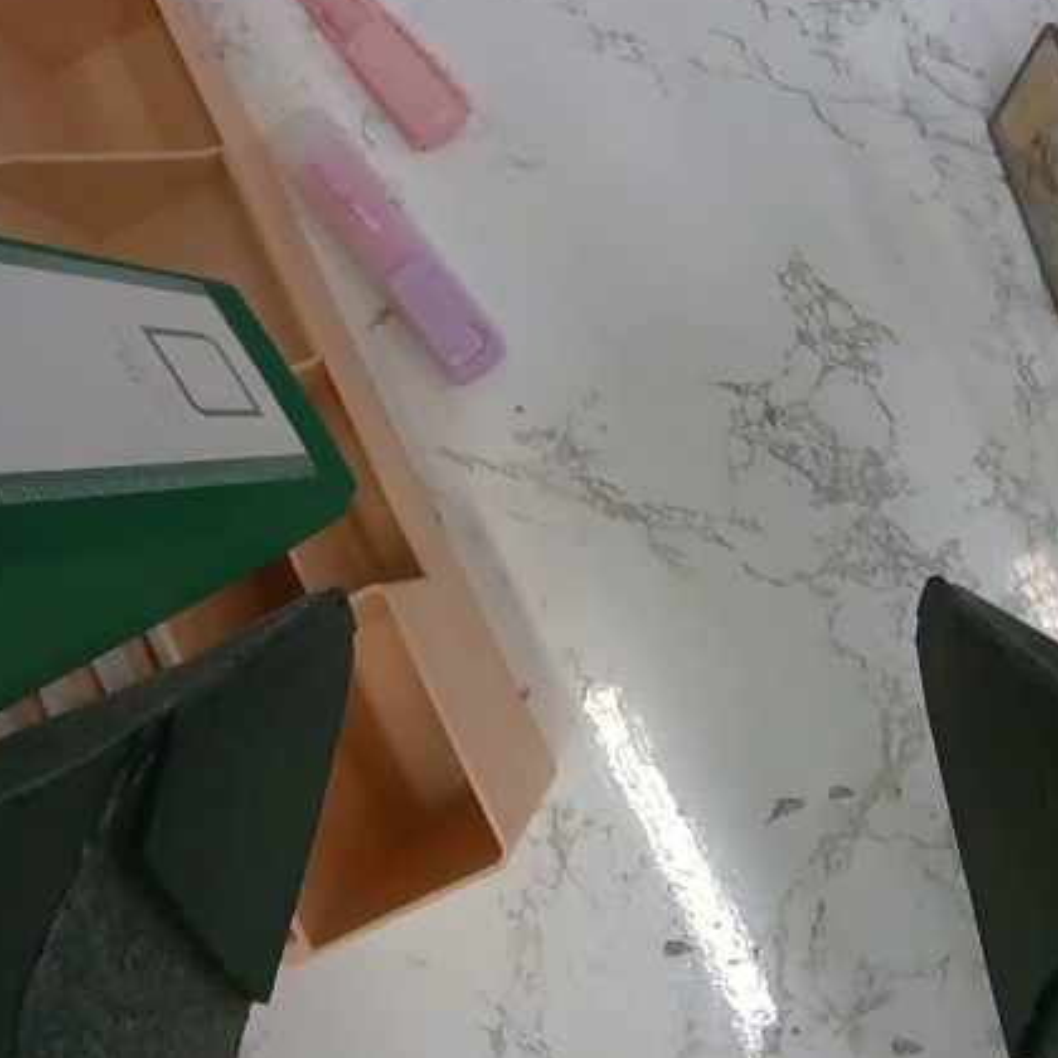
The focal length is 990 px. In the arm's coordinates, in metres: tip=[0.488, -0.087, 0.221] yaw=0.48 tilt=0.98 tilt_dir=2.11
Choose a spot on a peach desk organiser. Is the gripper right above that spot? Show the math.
Peach desk organiser: at (31, 89)
Where the gripper would land: (691, 598)
Error right in the image ≈ -0.229 m
Error up in the image ≈ 0.181 m
Image right, in the arm's axes = (cos(yaw), sin(yaw)) = (cos(0.48), sin(0.48)) = (0.887, 0.462)
Image up, in the arm's axes = (-sin(yaw), cos(yaw)) = (-0.462, 0.887)
Move = error right × image right + error up × image up = -0.229 × (0.887, 0.462) + 0.181 × (-0.462, 0.887) = (-0.287, 0.055) m
Goal = tip + move = (0.488, -0.087) + (-0.287, 0.055) = (0.201, -0.032) m
Length of the move = √((-0.287)² + 0.055²) = 0.292 m
Lined up (within 0.02 m)? 0.292 ≥ 0.02, so no
